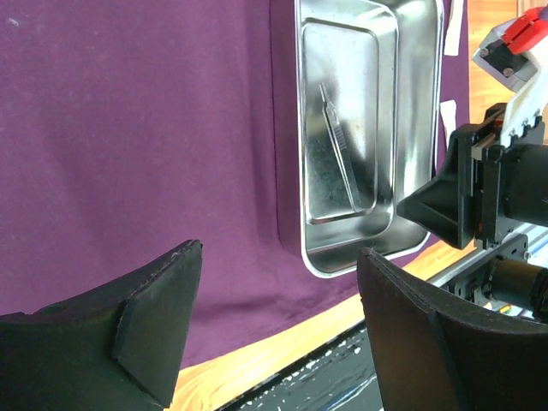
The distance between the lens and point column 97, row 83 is twenty centimetres.
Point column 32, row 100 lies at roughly nineteen centimetres from the camera.
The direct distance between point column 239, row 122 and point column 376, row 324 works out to nineteen centimetres.
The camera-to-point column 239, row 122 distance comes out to twenty-five centimetres.
